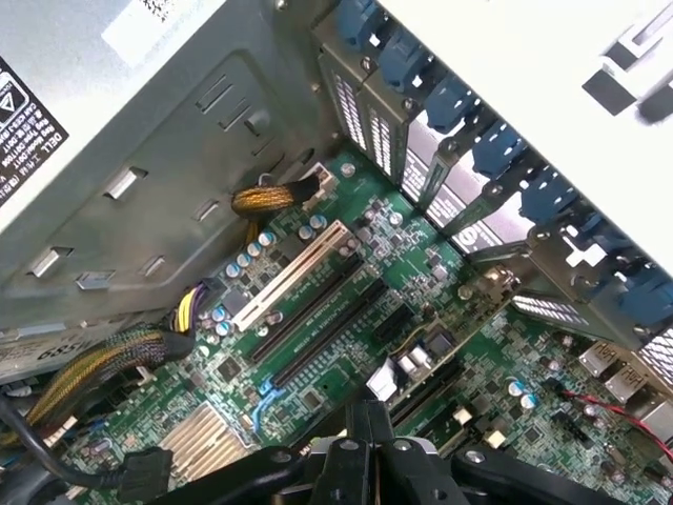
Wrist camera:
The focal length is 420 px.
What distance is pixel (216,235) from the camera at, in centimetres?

23.0 centimetres

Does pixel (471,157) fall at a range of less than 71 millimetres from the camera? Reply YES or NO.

NO

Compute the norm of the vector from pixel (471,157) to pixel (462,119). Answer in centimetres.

1.2 centimetres

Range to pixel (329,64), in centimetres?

15.3 centimetres

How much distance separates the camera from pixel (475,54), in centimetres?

9.5 centimetres

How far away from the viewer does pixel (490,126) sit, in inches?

4.8 inches

